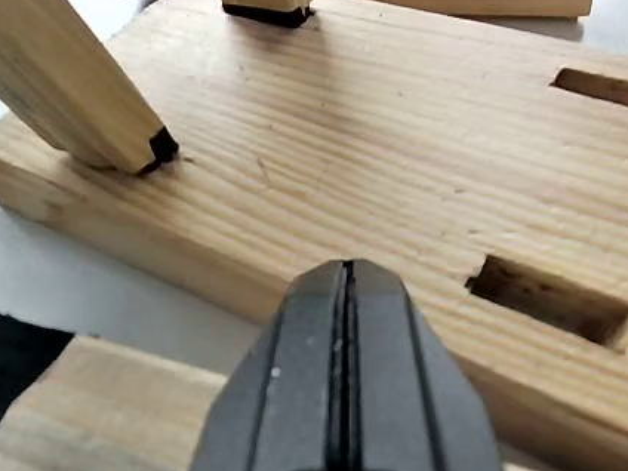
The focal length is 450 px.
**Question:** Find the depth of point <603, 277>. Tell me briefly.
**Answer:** In this image, the depth of point <603, 277> is roughly 9.7 centimetres.

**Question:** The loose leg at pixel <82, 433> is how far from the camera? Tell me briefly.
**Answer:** From the lens, the loose leg at pixel <82, 433> is about 10.1 centimetres away.

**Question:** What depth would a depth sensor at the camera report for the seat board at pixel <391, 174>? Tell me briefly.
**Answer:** The distance between the lens and the seat board at pixel <391, 174> is 12.7 centimetres.

